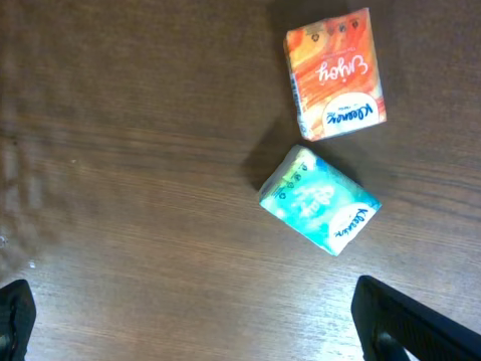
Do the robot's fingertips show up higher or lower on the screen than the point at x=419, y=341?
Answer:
Higher
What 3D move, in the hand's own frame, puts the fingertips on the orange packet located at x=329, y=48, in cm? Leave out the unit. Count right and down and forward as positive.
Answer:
[+8.8, -5.7, +15.7]
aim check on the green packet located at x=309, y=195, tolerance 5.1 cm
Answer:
No
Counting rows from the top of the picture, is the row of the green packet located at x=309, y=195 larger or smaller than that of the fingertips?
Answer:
Smaller
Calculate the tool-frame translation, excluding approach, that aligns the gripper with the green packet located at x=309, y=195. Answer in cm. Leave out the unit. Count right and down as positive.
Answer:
[+8.3, +4.1]
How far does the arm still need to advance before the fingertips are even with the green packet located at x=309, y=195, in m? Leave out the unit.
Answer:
0.136
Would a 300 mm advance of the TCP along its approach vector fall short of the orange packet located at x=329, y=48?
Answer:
No
